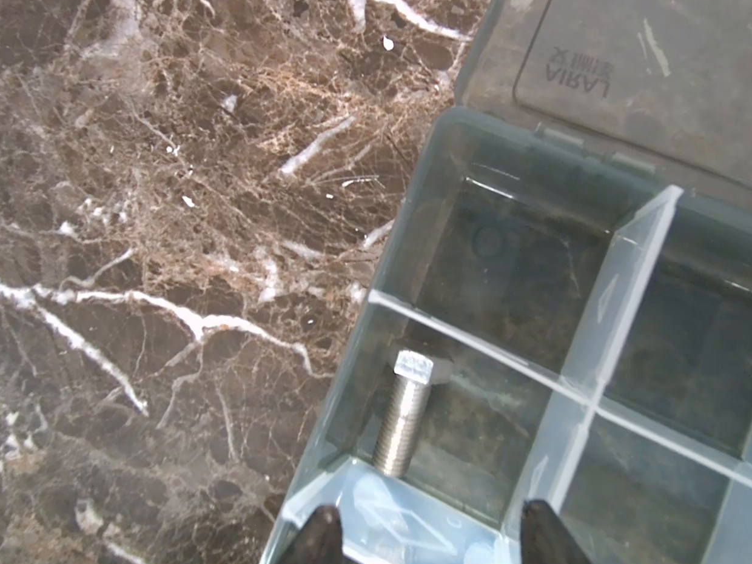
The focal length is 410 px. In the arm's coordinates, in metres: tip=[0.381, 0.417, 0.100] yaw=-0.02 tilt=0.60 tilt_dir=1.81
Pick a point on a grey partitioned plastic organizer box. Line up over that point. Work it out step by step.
Grey partitioned plastic organizer box: pixel (701, 256)
Spot straight below the gripper: (460, 441)
Offset right in the picture ≈ 0.097 m
Offset up in the picture ≈ 0.070 m
Picture right, in the arm's axes = (cos(yaw), sin(yaw)) = (cos(-0.02), sin(-0.02)) = (1.000, -0.020)
Picture up, in the arm's axes = (-sin(yaw), cos(yaw)) = (0.020, 1.000)
Move = offset right · picture right + offset up · picture up = 0.097 · (1.000, -0.020) + 0.070 · (0.020, 1.000) = (0.098, 0.068) m
Target = tip + move = (0.381, 0.417) + (0.098, 0.068) = (0.479, 0.485) m
Distance to move = √(0.098² + 0.068²) = 0.119 m
Lined up to begin with (within 0.02 m)? 0.119 ≥ 0.02, so no
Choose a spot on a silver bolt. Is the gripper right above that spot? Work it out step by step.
Silver bolt: pixel (422, 370)
Spot straight below the gripper: (460, 441)
Offset right in the picture ≈ -0.012 m
Offset up in the picture ≈ 0.030 m
Picture right, in the arm's axes = (cos(yaw), sin(yaw)) = (cos(-0.02), sin(-0.02)) = (1.000, -0.020)
Picture up, in the arm's axes = (-sin(yaw), cos(yaw)) = (0.020, 1.000)
Move = offset right · picture right + offset up · picture up = -0.012 · (1.000, -0.020) + 0.030 · (0.020, 1.000) = (-0.011, 0.030) m
Target = tip + move = (0.381, 0.417) + (-0.011, 0.030) = (0.370, 0.447) m
Distance to move = √((-0.011)² + 0.030²) = 0.032 m
Lined up (within 0.02 m)? 0.032 ≥ 0.02, so no
